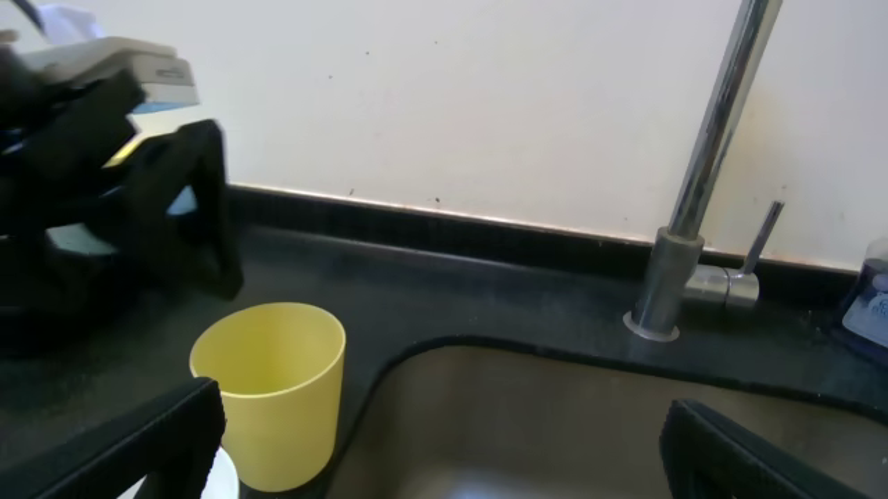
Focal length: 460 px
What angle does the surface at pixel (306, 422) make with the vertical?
3°
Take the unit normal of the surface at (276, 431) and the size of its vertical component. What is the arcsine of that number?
2°
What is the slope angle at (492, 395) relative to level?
10°
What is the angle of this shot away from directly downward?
63°
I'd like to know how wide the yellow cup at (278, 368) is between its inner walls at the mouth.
6.8 centimeters
